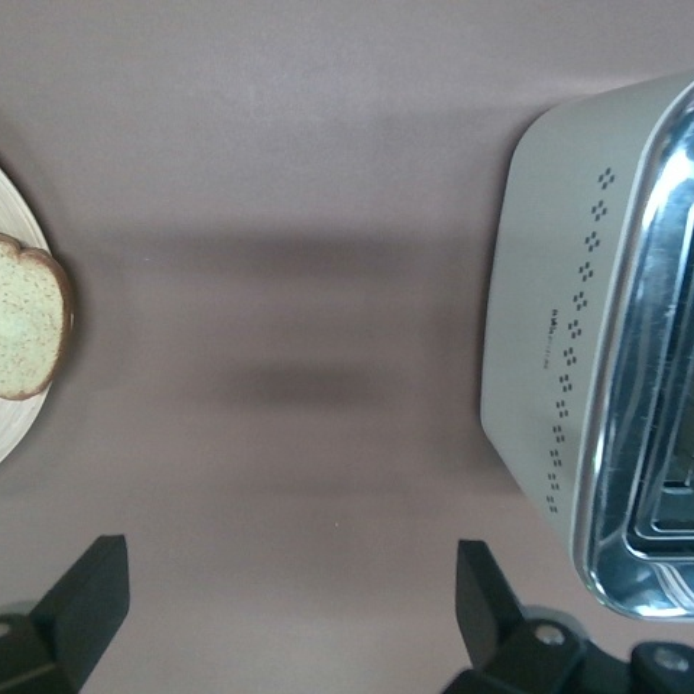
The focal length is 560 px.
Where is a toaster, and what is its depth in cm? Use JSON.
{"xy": [638, 362], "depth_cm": 22.5}
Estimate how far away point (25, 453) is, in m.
0.422
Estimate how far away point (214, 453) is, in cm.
42.5
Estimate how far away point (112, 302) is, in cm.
39.0
